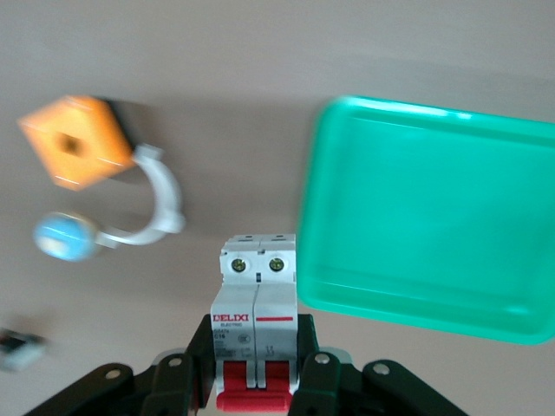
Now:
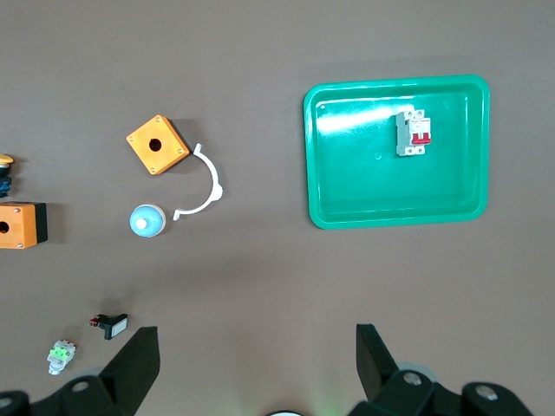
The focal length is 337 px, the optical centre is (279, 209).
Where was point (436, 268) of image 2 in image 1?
[453, 380]
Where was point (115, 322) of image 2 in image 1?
[16, 351]
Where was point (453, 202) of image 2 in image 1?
[508, 308]
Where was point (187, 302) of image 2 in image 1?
[116, 340]
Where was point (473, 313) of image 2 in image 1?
out of view
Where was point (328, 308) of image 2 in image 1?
hidden
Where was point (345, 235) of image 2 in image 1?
[339, 313]
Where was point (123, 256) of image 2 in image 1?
[36, 270]
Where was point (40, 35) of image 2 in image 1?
out of view
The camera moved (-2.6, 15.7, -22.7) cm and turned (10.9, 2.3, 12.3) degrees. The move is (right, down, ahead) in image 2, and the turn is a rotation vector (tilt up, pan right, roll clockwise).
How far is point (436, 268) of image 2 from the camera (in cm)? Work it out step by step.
Match in image 1: (453, 380)
Lens distortion: small
With the camera's turn undone = (453, 380) rotated by (-10.9, -2.3, -12.3) degrees = (497, 418)
Shift in y = 418 − 268 = 150 px
Pixels from centre = 418 − 209 = 209 px
Depth = (focal length × move down − pixels from centre × move ahead) ÷ shift = (337 × 15.7 − 209 × (-22.7)) ÷ 150 = (5290.9 − (-4744.3)) ÷ 150 = 10035.2 ÷ 150 = 66.9 cm
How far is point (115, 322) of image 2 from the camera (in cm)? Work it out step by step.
Match in image 1: (16, 351)
Lens distortion: small
With the camera's turn undone = (16, 351) rotated by (-10.9, -2.3, -12.3) degrees = (8, 507)
Shift in y = 507 − 322 = 185 px
Pixels from centre = 507 − 209 = 298 px
Depth = (focal length × move down − pixels from centre × move ahead) ÷ shift = (337 × 15.7 − 298 × (-22.7)) ÷ 185 = (5290.9 − (-6764.6)) ÷ 185 = 12055.5 ÷ 185 = 65.2 cm
